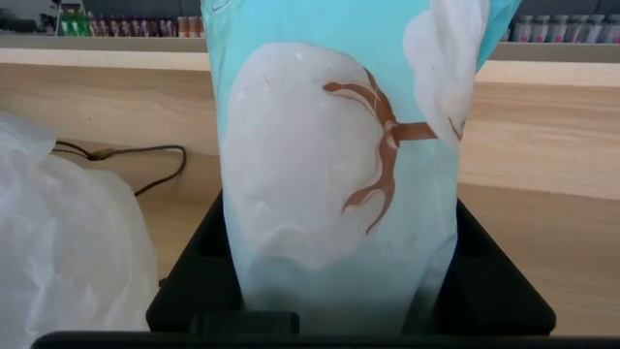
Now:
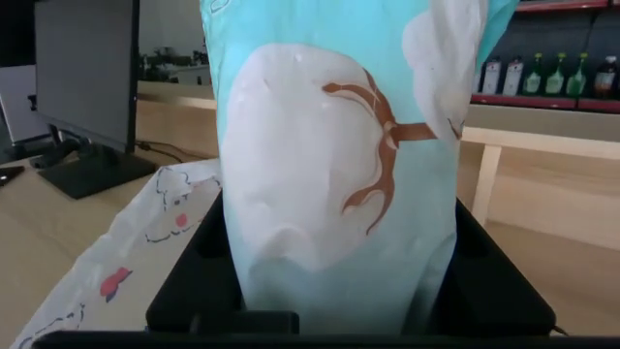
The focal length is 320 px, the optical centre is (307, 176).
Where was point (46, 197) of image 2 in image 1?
out of view
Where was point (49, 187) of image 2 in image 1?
out of view
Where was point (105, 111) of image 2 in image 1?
out of view
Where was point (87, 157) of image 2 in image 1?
out of view
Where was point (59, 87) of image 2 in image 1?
out of view
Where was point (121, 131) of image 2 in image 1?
out of view
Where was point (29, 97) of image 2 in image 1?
out of view
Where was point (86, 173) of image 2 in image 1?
out of view
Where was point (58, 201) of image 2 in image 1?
out of view
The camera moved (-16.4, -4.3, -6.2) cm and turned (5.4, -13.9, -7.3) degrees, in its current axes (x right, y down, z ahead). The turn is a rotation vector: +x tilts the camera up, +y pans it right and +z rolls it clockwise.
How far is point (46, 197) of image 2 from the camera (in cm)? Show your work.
In image 1: out of view, so can't triangulate
Depth ≈ 63.0 cm
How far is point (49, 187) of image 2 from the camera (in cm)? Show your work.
In image 1: out of view, so can't triangulate
Depth ≈ 67.1 cm
